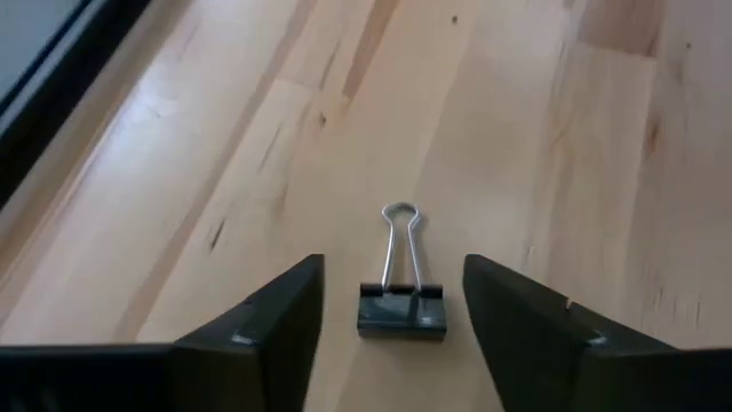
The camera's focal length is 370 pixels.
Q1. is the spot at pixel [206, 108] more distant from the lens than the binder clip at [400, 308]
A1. Yes.

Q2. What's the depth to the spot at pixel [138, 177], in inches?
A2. Roughly 7.2 in.

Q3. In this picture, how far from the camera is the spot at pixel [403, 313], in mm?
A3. Roughly 145 mm.

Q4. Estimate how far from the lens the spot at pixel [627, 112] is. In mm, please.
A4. Roughly 174 mm.

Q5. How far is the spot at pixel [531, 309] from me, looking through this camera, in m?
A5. Roughly 0.071 m.

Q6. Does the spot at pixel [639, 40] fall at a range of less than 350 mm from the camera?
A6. Yes.

